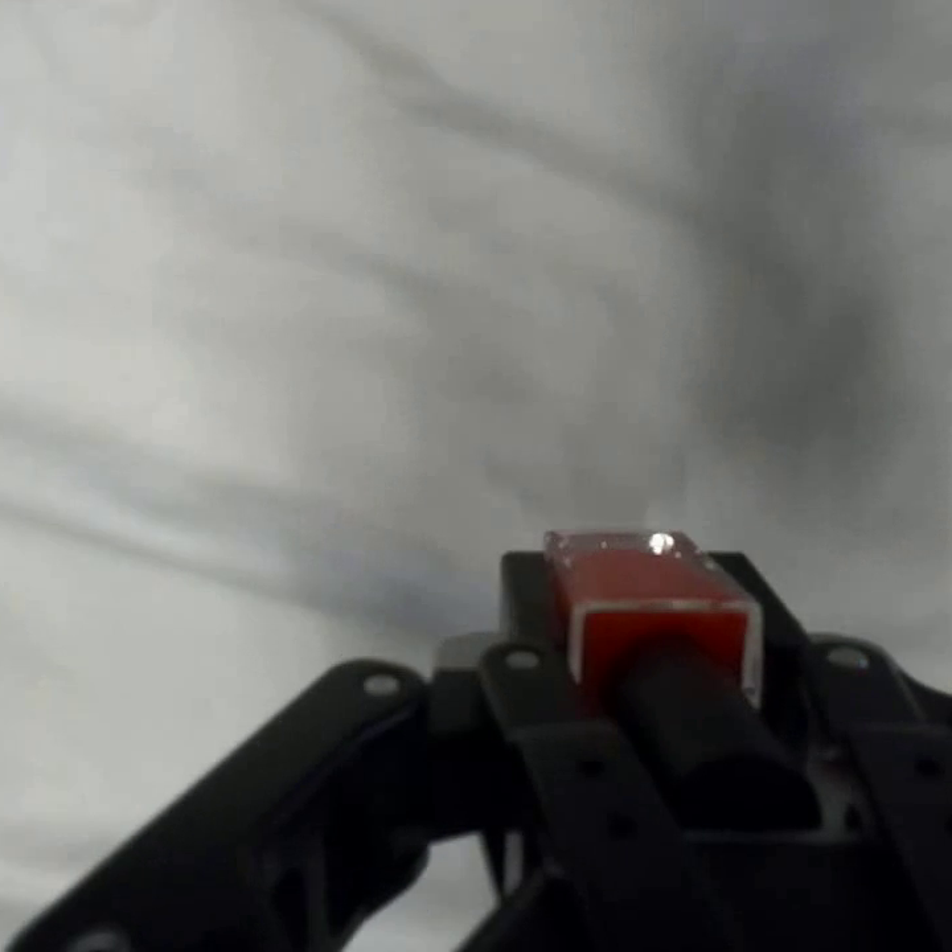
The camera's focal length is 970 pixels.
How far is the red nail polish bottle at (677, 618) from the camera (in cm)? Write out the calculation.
True size ~ 2.8 cm
Endpoints: (566, 620), (760, 617)
Size in pixels = sqrt((760 - 566)**2 + (620 - 617)**2) = 194 px
Depth = focal length * true size / size in pixels = 970 * 2.8 / 194 = 14.0 cm
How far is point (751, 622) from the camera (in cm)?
13.7
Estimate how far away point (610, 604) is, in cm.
13.7
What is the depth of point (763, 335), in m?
0.20
